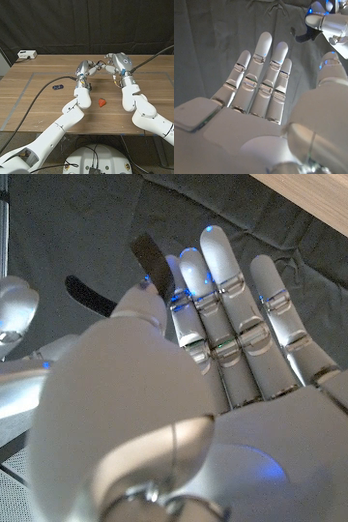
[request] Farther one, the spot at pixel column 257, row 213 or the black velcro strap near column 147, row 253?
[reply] spot at pixel column 257, row 213
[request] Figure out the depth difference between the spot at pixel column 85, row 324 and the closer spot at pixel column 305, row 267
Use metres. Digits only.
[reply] 0.290
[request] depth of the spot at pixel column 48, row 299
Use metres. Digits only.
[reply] 0.768
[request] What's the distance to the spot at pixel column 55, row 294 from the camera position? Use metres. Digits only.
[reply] 0.750
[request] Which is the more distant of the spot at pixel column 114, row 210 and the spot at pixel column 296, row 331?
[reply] spot at pixel column 114, row 210
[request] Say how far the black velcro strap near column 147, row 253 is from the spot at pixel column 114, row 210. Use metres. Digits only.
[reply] 0.575
